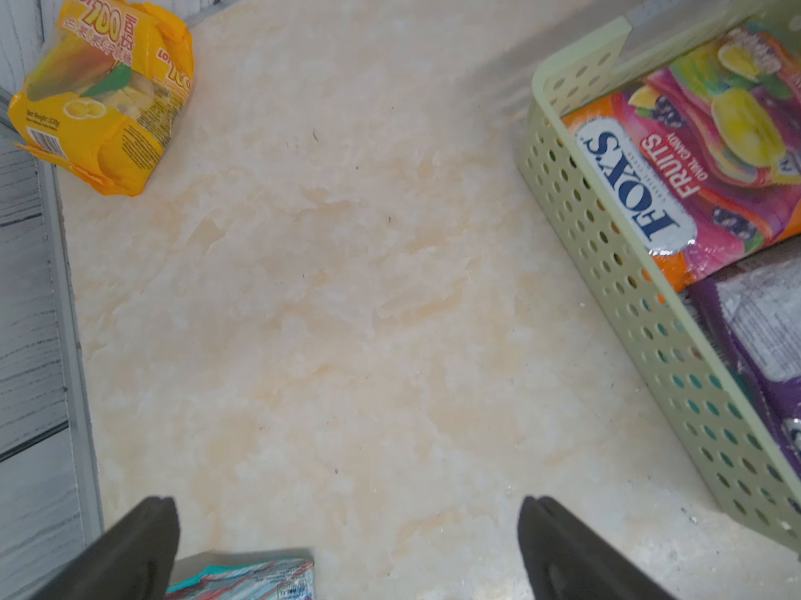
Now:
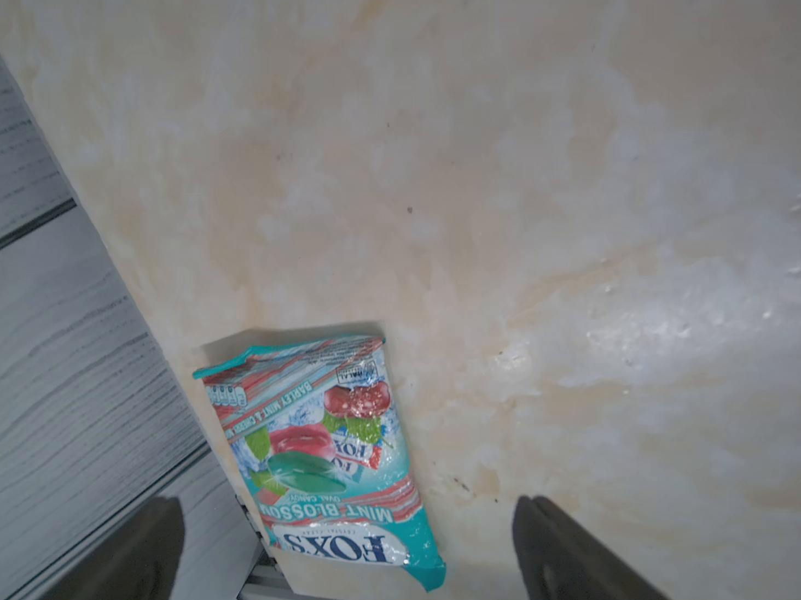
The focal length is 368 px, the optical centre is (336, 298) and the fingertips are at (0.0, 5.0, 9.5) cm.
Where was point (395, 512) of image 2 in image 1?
out of view
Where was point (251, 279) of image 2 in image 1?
[220, 509]
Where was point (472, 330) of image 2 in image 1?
[371, 558]
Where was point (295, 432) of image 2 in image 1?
out of view
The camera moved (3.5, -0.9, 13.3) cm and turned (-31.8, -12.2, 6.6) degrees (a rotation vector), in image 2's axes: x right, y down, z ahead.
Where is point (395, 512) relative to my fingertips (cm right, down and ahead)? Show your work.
In image 1: out of view, so can't triangulate
Depth by eye: about 20.8 cm
Right of the camera: about 3.3 cm
Down from the camera: about 11.3 cm
Offset = (right, down, depth) - fingertips = (3.3, 11.3, 20.8) - (0.0, 5.0, 9.5) = (3.3, 6.3, 11.3) cm
Between the fingers? no
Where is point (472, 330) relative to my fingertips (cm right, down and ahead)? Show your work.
In image 1: (371, 558)
Lens distortion: small
Corrected for the turn = (371, 558) rotated by (31.8, 12.2, -6.6) degrees = (455, 316)
Disparity in x = 455 - 472 = -17 px
Pixels from centre = 455 - 336 = 119 px
Depth = (focal length * move right - pixels from centre * move ahead) / disparity = (368 * 3.5 - 119 * 13.3) / (-17) = (1288 - 1582.7) / (-17) = -294.7 / (-17) = 17.3 cm
Right of the camera = (x - centre x) * depth / focal length = (472 - 336) * 17.3 / 368 = 6.4 cm
Down from the camera = (y - centre y) * depth / focal length = (330 - 298) * 17.3 / 368 = 1.5 cm
Offset = (right, down, depth) - fingertips = (6.4, 1.5, 17.3) - (0.0, 5.0, 9.5) = (6.4, -3.5, 7.8) cm
Between the fingers? no
